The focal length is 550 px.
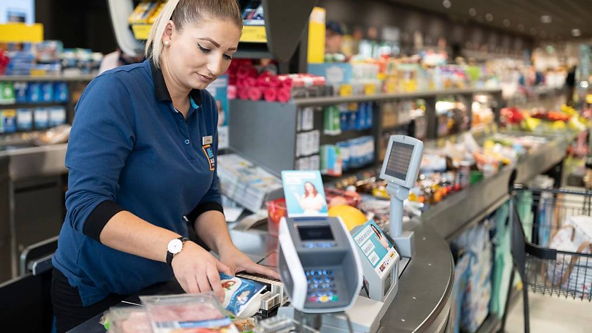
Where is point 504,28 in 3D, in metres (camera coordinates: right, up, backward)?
(9.41, 6.23, -24.80)

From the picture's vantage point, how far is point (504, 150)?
4.68 m

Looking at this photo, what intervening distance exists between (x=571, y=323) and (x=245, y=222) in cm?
278

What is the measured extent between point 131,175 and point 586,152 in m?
7.73

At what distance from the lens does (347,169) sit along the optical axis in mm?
3664

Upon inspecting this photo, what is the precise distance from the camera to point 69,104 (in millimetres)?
7328

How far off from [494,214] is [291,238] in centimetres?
319

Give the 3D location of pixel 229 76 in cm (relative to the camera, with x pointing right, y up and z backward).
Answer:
(-38, 52, -320)

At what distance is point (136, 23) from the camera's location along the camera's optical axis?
3115 millimetres

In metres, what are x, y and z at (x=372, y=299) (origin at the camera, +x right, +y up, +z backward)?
(0.20, -0.36, -1.48)

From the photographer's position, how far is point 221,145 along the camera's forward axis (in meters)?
3.12

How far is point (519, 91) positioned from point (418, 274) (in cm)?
695

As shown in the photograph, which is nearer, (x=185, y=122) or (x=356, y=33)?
(x=185, y=122)

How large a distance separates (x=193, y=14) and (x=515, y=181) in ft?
11.9

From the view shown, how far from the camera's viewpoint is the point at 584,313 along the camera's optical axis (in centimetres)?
414

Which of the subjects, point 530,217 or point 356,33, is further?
point 356,33

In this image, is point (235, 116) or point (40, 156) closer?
point (235, 116)

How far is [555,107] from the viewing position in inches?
382

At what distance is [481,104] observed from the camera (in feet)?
20.1

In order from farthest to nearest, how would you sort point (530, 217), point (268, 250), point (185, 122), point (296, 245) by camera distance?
point (530, 217) → point (268, 250) → point (185, 122) → point (296, 245)

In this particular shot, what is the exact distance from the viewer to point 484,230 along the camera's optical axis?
3600mm

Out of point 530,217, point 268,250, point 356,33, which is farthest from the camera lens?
point 356,33

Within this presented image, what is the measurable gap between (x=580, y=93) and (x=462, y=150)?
674 centimetres
